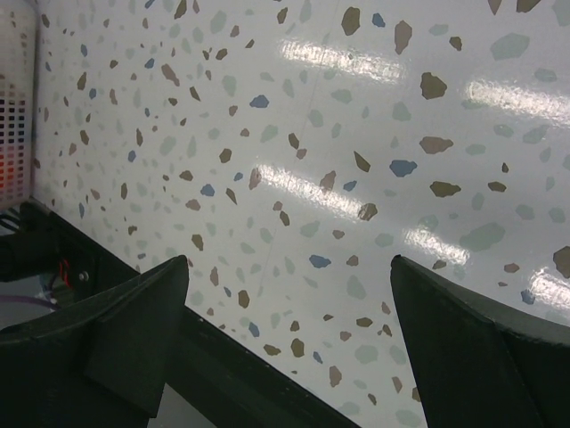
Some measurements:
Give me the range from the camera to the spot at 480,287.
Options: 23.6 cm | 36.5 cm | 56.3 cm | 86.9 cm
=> 23.6 cm
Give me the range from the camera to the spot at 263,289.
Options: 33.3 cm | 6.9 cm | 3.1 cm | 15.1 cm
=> 33.3 cm
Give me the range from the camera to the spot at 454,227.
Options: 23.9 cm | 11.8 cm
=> 23.9 cm
